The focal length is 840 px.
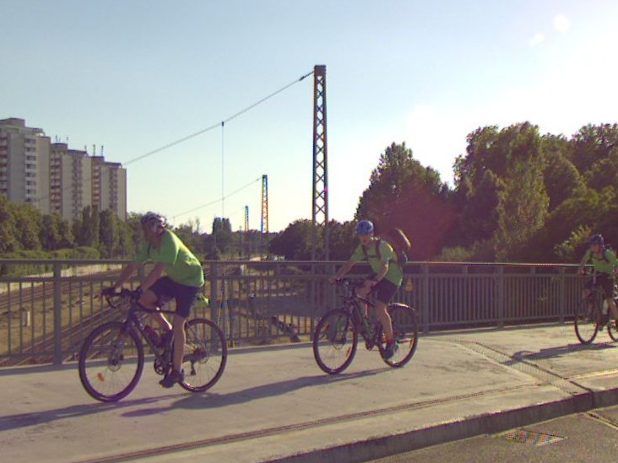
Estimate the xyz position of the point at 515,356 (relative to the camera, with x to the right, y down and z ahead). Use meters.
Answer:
(2.65, 1.58, 11.27)

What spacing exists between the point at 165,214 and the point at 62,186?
21004 millimetres

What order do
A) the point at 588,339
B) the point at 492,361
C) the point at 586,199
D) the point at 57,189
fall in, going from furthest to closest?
the point at 586,199 → the point at 57,189 → the point at 588,339 → the point at 492,361

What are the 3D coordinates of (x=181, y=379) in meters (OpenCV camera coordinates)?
(-1.19, 1.33, 7.71)

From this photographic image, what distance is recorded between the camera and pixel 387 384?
28.2 ft

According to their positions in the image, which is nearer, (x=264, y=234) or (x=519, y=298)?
(x=519, y=298)

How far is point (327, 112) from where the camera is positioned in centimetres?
2813

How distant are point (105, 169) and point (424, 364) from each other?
1951cm

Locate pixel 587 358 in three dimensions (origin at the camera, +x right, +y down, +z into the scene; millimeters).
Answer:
(3530, 1572, 11195)

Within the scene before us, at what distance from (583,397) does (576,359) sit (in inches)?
91.5

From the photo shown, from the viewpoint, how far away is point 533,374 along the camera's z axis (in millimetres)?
9766

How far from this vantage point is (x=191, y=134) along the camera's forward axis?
28.0m

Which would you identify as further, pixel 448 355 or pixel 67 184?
pixel 67 184

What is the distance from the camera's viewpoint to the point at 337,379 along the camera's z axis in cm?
884

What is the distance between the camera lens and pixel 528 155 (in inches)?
2767

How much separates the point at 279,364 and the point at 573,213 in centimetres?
6498

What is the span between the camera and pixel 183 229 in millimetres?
7755

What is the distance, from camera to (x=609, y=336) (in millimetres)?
14684

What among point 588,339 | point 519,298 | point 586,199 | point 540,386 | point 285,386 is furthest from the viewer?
point 586,199

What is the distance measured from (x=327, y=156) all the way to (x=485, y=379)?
1939 centimetres

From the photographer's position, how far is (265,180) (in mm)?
73962

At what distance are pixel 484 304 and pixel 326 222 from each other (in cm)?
1270

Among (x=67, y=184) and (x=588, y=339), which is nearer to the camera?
(x=588, y=339)
